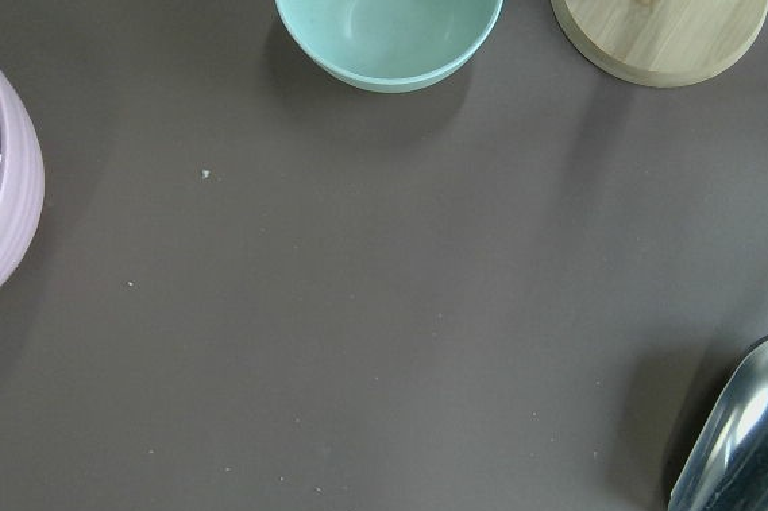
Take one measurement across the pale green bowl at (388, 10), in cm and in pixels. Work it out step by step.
Physical size ≈ 12.5 cm
Edges: (280, 14), (498, 14)
Apparent size = 498 − 280 = 218 px
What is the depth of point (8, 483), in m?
0.36
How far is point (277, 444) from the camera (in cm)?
37.3
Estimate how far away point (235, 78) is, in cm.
40.6
